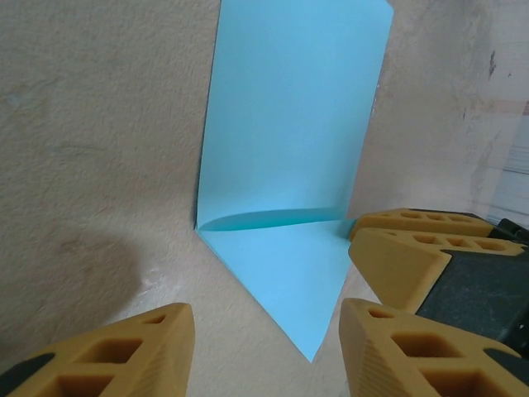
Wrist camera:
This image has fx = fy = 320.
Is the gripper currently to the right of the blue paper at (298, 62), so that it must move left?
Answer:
Nope.
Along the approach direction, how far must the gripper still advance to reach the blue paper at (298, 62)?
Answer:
6.1 cm.
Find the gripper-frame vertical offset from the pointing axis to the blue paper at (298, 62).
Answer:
6.4 cm up.
